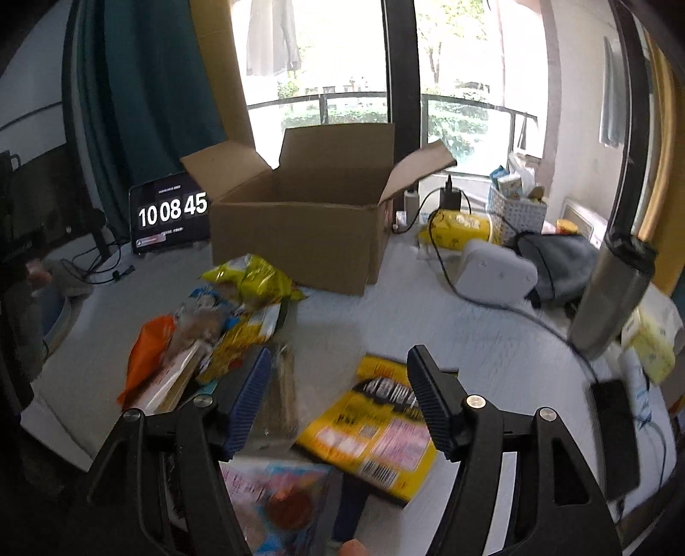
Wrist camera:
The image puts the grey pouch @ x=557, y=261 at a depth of 12.8in.
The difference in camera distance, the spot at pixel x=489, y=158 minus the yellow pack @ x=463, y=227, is 53.1in.
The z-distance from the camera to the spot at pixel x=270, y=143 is 75.1in.
